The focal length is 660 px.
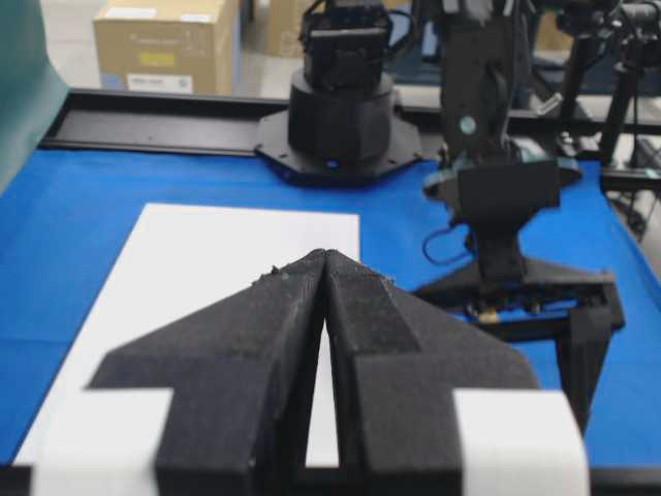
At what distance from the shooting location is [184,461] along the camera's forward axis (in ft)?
0.21

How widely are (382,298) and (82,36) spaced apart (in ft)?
12.44

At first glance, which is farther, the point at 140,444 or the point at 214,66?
the point at 214,66

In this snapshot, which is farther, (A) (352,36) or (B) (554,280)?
(A) (352,36)

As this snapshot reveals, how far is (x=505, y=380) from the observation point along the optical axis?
74 mm

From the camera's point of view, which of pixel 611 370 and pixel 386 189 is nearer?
pixel 611 370

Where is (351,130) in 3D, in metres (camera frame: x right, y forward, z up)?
(0.036, 0.737, 0.128)

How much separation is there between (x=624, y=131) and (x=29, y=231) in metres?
0.75

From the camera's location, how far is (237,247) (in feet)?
2.07

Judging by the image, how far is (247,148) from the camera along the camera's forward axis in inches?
32.25

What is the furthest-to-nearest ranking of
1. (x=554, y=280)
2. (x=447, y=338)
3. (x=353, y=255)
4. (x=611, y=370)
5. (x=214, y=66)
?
(x=214, y=66)
(x=353, y=255)
(x=611, y=370)
(x=554, y=280)
(x=447, y=338)

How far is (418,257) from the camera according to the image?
63.8cm

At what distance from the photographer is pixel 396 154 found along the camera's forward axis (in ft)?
2.56

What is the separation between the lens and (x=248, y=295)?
114 millimetres

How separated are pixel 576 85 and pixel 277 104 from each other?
1.342 ft

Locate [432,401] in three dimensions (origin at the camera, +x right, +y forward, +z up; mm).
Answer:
(12, 72, -17)

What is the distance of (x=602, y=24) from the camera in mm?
564

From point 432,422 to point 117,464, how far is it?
0.106ft

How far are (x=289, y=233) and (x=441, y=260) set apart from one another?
5.98 inches

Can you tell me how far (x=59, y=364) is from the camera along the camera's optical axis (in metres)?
0.49

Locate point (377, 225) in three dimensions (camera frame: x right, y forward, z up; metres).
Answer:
(0.060, 0.683, 0.019)

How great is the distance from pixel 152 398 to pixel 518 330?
1.225 feet

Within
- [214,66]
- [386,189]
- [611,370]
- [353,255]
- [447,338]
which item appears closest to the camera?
[447,338]
